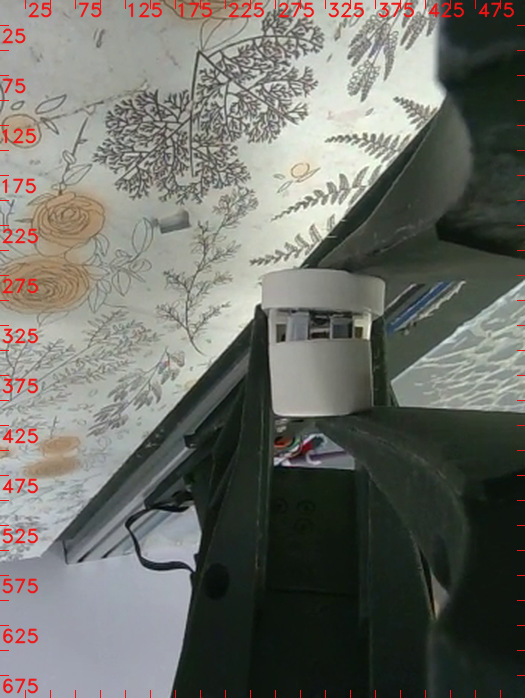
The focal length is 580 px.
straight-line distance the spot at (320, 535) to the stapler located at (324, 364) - 0.071 meters
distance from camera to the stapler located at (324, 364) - 0.127 meters
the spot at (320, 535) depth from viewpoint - 0.175 meters
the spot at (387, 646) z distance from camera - 0.155 meters
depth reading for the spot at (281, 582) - 0.169 meters
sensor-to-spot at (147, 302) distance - 0.275 meters
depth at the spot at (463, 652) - 0.039 meters
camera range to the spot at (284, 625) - 0.164 meters
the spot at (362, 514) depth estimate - 0.172 meters
